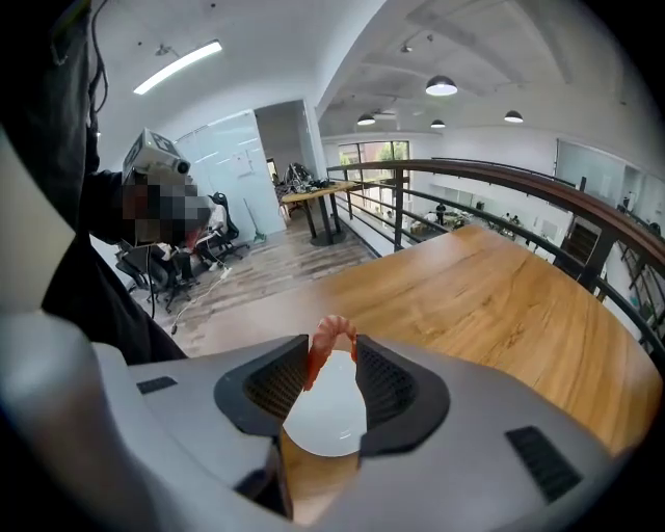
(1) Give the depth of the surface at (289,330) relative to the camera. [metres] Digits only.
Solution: 0.28
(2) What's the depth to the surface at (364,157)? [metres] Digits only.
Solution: 4.62
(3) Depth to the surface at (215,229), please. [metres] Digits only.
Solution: 1.72
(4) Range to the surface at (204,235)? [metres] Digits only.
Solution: 1.76
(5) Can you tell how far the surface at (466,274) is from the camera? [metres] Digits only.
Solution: 0.29
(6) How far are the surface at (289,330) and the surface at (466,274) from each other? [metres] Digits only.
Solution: 0.40
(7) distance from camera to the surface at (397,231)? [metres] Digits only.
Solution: 1.20
